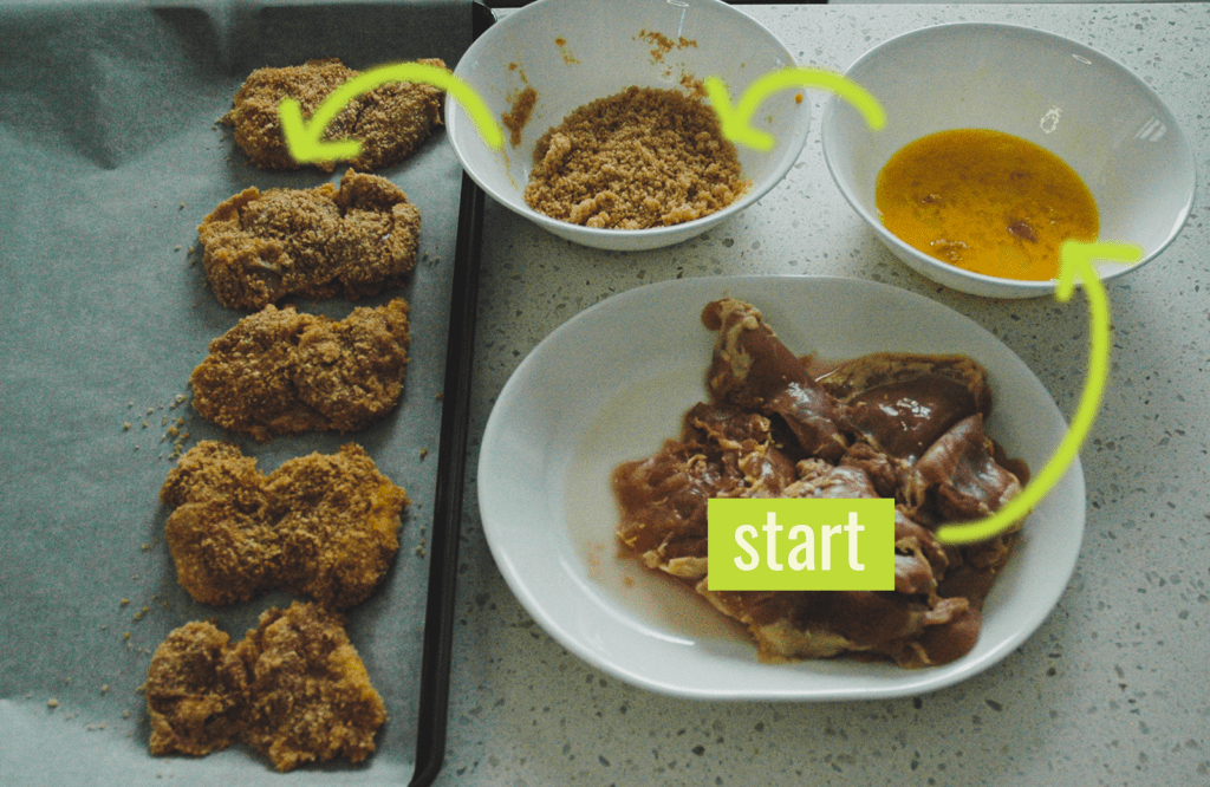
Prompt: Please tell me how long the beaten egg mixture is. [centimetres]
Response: 12 cm

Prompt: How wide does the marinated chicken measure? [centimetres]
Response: 16 cm

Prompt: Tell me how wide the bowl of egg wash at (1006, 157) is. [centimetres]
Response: 20 cm

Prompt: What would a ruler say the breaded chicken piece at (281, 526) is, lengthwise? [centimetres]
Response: 11 cm

